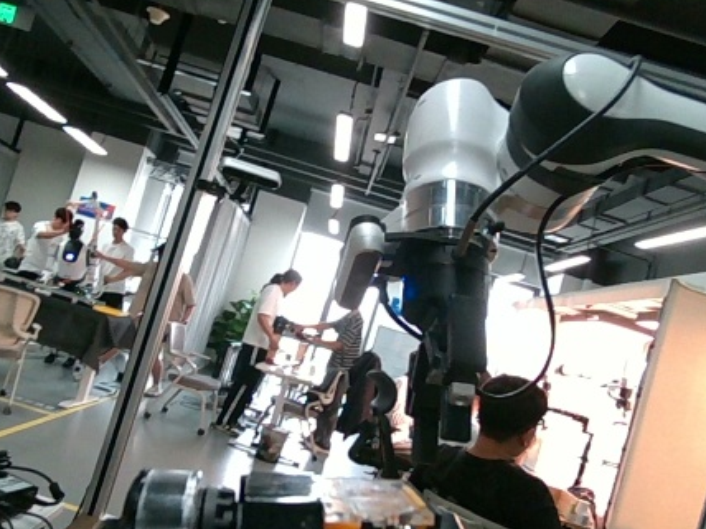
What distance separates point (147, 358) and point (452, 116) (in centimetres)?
85.1

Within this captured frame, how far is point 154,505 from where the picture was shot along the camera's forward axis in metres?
0.131

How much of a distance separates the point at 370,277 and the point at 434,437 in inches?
5.70

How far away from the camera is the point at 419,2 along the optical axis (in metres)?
1.410

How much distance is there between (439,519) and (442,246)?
386 mm

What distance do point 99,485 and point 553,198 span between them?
3.419ft

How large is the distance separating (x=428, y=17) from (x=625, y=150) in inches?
40.28

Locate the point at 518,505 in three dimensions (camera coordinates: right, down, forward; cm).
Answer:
(49.5, 72.2, 189.6)

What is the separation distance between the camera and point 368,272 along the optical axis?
21.75 inches

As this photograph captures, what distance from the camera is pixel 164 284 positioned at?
1.208 meters

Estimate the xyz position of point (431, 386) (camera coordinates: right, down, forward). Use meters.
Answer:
(0.062, 0.098, 0.510)

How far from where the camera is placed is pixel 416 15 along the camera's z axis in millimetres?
1419

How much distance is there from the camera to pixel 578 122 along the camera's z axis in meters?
0.481

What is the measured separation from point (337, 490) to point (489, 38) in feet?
4.253

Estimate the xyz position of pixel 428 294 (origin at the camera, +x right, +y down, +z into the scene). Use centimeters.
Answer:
(6.0, 2.5, 52.0)

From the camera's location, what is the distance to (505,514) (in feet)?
6.234

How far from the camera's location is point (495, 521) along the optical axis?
75.39 inches

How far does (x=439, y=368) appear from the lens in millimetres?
497
